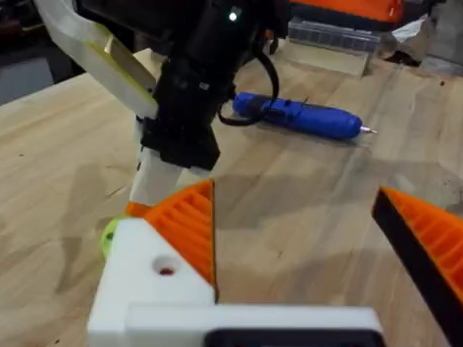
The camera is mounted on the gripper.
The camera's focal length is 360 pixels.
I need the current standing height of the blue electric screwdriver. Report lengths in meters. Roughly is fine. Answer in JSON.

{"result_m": 0.04}

